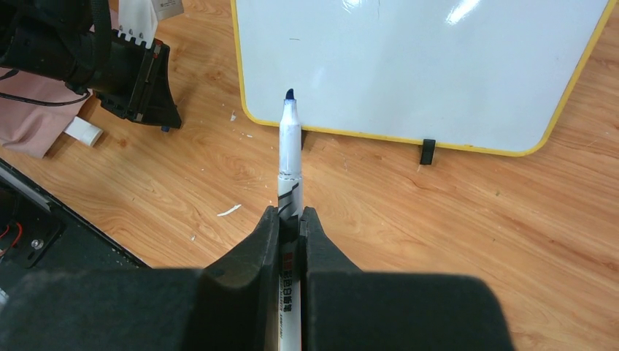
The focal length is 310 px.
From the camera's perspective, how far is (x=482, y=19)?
0.931 ft

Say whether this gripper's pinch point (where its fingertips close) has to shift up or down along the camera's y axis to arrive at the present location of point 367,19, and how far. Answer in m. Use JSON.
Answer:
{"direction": "up", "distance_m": 0.172}

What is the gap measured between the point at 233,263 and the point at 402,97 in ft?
1.007

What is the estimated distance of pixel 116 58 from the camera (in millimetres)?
329

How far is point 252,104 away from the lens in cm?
39.2

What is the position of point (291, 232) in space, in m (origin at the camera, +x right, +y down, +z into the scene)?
(-0.006, 0.022, 0.119)

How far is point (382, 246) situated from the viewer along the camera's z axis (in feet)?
1.177

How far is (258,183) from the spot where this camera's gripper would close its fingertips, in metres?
0.266

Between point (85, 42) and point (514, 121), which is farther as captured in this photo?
point (514, 121)

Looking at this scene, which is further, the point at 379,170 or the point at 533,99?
the point at 379,170

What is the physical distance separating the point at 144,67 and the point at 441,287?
0.394 m

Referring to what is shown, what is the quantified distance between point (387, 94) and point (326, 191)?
5.32 inches

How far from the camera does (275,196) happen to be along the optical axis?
399mm

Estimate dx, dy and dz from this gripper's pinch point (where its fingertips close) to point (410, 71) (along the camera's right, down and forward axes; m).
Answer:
(0.114, -0.126, 0.175)

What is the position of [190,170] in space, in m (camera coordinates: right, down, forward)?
(-0.160, -0.004, 0.430)

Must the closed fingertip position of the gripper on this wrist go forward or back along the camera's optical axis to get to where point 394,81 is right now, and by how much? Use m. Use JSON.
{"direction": "forward", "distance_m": 0.185}

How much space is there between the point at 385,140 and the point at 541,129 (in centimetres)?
16.4

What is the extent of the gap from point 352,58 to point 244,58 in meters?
0.125

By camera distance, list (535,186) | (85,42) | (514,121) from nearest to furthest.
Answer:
(85,42) < (514,121) < (535,186)

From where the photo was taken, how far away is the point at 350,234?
36.9 cm

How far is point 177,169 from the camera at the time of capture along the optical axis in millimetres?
434

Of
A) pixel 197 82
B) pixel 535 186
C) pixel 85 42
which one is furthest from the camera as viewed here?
pixel 197 82

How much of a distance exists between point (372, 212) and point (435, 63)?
176mm

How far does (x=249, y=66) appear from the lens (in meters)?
0.367

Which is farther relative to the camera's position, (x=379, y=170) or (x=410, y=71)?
(x=379, y=170)

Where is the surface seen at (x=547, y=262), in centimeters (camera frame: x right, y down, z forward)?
(25.4, 9.4, 32.7)

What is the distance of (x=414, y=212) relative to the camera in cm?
36.6
